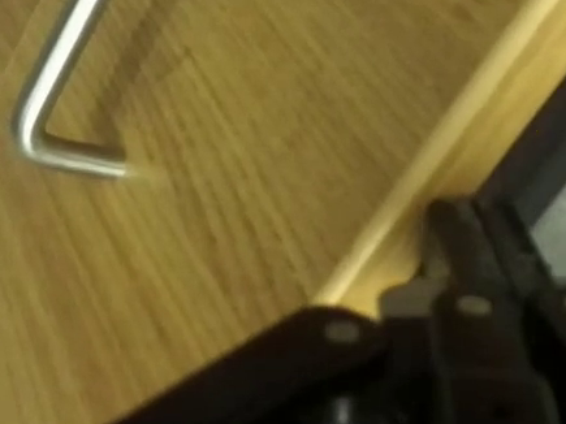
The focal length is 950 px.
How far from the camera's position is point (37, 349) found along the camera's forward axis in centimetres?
25.2

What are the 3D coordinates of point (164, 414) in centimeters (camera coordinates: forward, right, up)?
(10.6, -1.3, -2.2)

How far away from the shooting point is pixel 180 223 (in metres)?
0.212

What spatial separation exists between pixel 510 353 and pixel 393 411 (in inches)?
0.70

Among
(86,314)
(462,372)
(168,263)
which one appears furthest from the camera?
(86,314)

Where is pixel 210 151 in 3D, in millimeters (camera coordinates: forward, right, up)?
(207, -16, 13)

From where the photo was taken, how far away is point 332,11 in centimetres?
18.4

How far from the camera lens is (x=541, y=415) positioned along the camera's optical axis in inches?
3.88

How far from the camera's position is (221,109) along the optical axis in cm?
20.6

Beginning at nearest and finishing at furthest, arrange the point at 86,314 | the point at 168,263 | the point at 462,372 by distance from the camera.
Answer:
the point at 462,372, the point at 168,263, the point at 86,314

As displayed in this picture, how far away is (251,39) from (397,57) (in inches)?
1.67

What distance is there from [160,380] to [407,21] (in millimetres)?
95

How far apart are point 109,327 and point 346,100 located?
87 mm

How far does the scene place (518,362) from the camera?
0.112m

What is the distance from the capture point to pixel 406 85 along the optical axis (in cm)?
16.8

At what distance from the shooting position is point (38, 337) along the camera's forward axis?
0.253 m

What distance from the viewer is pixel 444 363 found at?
4.34 inches

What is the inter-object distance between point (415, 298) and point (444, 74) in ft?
0.138

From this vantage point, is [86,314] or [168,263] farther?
[86,314]

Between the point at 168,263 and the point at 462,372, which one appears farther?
the point at 168,263

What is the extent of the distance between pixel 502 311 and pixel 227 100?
9.5cm

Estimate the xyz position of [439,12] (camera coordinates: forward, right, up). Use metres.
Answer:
(0.164, 0.027, 0.035)
